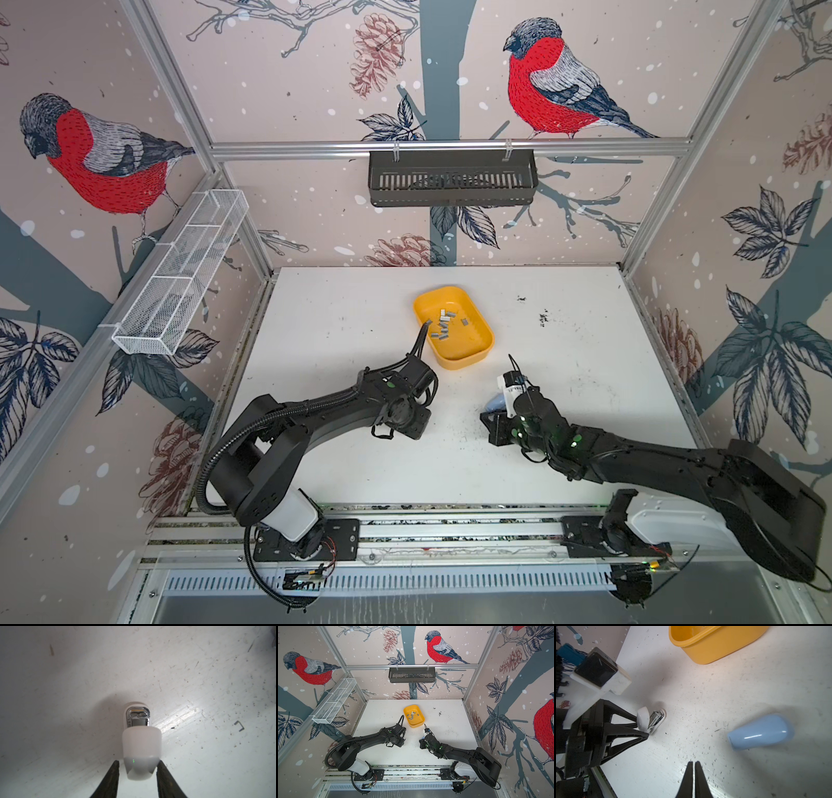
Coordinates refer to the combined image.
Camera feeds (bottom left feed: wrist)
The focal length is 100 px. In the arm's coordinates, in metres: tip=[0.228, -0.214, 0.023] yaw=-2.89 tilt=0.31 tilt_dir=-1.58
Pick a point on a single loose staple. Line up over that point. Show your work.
Single loose staple: at (241, 729)
Where the gripper would land: (135, 755)
Offset right in the picture ≈ 0.123 m
Offset up in the picture ≈ 0.026 m
Picture right, in the arm's axes = (cos(yaw), sin(yaw)) = (cos(-2.89), sin(-2.89)) = (-0.969, -0.249)
Picture up, in the arm's axes = (-sin(yaw), cos(yaw)) = (0.249, -0.969)
Move = offset right × picture right + offset up × picture up = 0.123 × (-0.969, -0.249) + 0.026 × (0.249, -0.969) = (-0.113, -0.056) m
Target = tip + move = (0.228, -0.214) + (-0.113, -0.056) = (0.115, -0.270) m
Length of the move = √((-0.113)² + (-0.056)²) = 0.126 m
Lined up already (within 0.02 m)? 0.126 ≥ 0.02, so no
